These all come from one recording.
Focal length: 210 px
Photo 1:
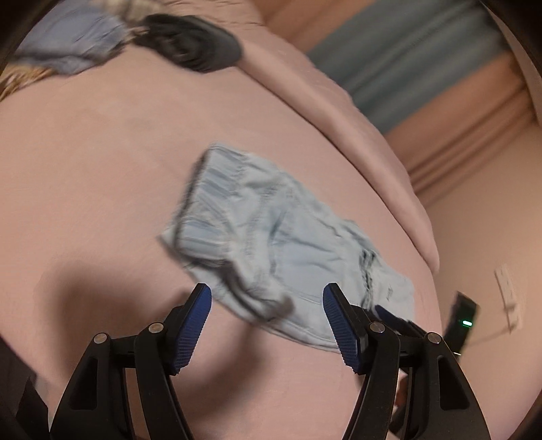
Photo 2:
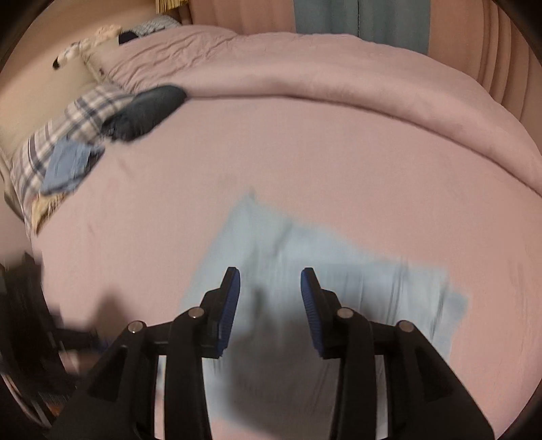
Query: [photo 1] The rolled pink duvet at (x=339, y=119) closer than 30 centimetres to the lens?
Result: no
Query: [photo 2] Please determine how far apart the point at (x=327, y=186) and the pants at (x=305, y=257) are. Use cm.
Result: 10.9
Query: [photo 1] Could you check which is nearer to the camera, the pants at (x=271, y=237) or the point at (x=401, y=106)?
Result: pants at (x=271, y=237)
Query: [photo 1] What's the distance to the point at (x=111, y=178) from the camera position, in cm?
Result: 12.2
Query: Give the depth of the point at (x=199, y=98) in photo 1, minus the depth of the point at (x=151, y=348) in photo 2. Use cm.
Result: 18.8
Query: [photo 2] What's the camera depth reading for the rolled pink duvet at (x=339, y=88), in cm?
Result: 35.6
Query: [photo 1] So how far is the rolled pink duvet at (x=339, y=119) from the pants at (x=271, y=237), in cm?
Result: 48.2
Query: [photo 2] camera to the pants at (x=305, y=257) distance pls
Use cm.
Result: 18.6
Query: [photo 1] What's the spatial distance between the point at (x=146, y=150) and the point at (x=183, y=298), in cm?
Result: 13.1
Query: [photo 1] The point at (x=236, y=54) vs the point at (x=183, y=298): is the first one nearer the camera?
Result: no
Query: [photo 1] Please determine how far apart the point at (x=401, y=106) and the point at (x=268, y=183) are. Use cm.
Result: 131.0
